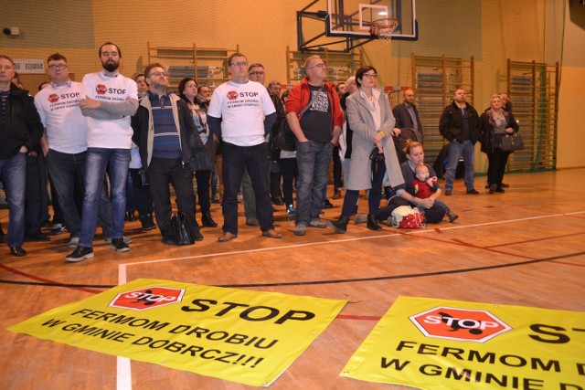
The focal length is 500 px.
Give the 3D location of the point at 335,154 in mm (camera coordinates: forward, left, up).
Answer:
(8250, -698, 660)

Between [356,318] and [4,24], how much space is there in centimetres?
908

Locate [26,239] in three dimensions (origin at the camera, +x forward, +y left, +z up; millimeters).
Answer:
(5480, 2895, -488)

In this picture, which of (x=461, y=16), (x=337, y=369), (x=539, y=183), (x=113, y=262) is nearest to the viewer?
(x=337, y=369)

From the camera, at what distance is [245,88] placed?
4914mm

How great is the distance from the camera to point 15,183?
14.9 ft

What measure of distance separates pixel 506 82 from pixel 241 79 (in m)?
10.2

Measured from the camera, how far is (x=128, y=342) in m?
2.42

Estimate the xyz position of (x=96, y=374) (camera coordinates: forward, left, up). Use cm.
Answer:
(215, 84, -77)

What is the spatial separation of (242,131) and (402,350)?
3.12 metres

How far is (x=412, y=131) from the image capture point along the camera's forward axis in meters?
7.20

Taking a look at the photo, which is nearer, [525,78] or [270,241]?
[270,241]

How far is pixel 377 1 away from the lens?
1073cm

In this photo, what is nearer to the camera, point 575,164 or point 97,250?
point 97,250

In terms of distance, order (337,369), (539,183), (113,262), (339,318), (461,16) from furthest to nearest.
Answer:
(461,16)
(539,183)
(113,262)
(339,318)
(337,369)

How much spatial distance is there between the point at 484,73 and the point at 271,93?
8.59 metres

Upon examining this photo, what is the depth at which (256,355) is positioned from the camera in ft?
7.20

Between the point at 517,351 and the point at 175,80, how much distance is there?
30.0 feet

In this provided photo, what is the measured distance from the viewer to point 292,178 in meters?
6.33

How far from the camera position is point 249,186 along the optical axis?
233 inches

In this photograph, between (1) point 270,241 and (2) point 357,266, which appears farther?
(1) point 270,241

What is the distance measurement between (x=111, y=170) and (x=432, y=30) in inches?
393

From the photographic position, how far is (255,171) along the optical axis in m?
5.01
